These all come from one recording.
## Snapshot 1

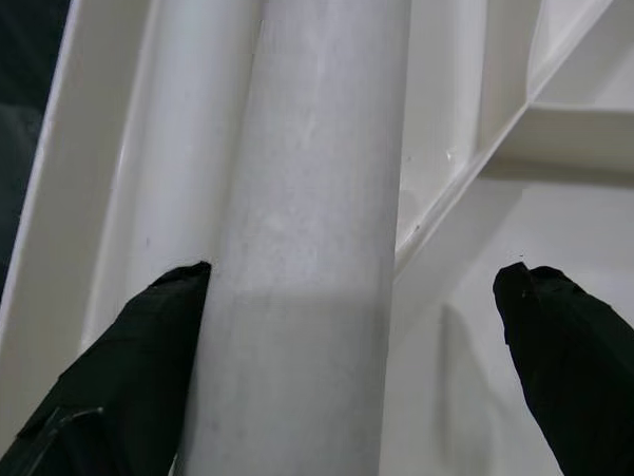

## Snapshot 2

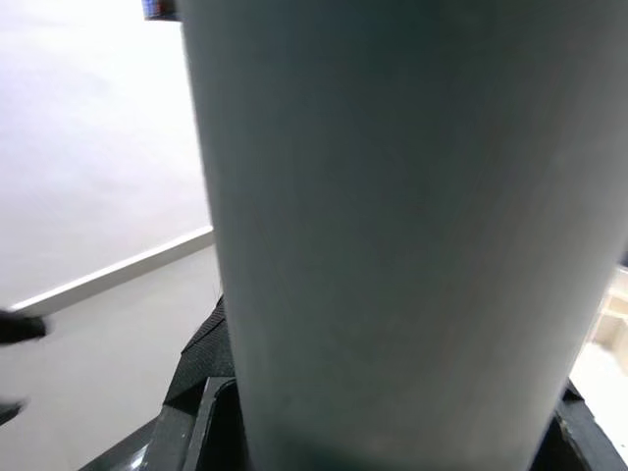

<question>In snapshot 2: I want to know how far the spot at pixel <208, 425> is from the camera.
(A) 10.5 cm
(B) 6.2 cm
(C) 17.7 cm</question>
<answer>B</answer>
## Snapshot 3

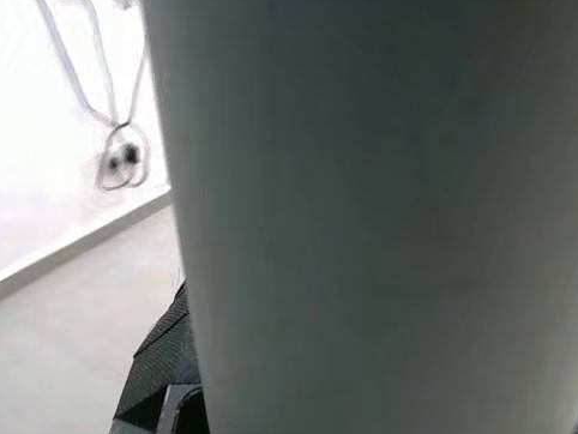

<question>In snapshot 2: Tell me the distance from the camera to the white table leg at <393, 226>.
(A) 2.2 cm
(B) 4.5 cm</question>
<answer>B</answer>
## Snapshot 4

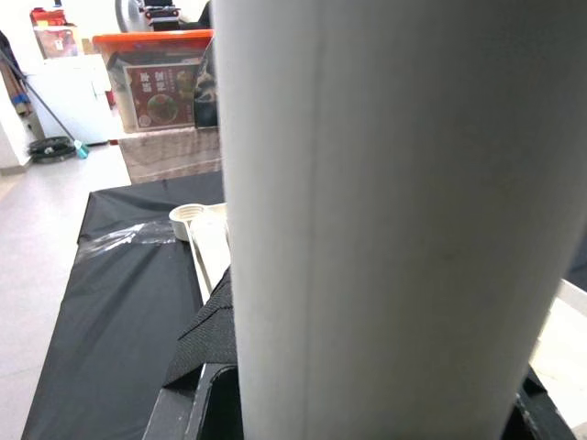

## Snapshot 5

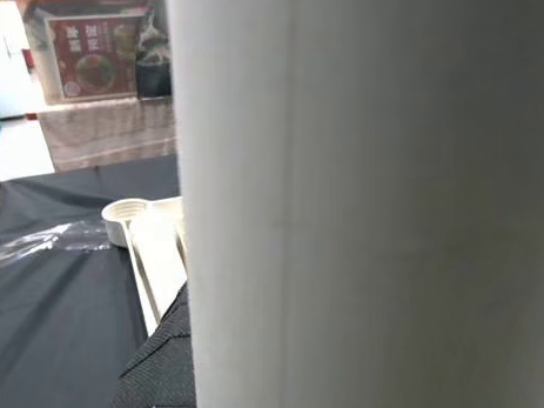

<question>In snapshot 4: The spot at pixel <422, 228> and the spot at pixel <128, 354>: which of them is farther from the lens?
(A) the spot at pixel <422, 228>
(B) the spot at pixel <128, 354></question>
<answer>B</answer>
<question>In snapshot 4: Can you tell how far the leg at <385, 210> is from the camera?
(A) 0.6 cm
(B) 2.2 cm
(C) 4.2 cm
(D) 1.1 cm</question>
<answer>C</answer>
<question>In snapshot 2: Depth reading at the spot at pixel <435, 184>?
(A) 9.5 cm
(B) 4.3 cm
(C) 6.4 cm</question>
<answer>B</answer>
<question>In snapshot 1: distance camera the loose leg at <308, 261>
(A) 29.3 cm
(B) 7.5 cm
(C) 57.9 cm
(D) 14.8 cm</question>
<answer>B</answer>
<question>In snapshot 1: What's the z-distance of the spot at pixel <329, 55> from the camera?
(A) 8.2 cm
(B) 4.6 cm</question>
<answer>A</answer>
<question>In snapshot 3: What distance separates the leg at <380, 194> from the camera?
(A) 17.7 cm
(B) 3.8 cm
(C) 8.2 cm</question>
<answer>B</answer>
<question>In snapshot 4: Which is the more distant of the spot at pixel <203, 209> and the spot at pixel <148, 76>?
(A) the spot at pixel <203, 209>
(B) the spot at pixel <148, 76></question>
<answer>B</answer>
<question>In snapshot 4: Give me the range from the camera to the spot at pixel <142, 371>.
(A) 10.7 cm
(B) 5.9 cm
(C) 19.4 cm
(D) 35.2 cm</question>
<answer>D</answer>
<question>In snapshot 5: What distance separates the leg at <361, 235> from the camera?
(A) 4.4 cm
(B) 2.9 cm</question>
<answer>A</answer>
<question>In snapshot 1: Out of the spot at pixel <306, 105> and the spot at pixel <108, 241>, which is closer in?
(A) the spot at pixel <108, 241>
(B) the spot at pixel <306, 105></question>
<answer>B</answer>
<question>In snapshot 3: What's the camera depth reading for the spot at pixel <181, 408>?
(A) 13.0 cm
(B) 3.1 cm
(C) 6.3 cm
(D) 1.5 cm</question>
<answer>C</answer>
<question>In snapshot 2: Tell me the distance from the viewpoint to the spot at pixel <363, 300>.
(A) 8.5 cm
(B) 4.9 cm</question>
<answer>B</answer>
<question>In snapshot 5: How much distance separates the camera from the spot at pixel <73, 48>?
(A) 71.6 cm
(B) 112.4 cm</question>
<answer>B</answer>
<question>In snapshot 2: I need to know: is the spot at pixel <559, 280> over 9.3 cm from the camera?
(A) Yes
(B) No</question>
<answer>B</answer>
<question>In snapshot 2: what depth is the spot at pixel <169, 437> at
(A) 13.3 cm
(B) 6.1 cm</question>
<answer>B</answer>
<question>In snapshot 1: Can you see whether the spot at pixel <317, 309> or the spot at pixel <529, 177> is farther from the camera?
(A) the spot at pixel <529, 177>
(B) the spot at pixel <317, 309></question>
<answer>A</answer>
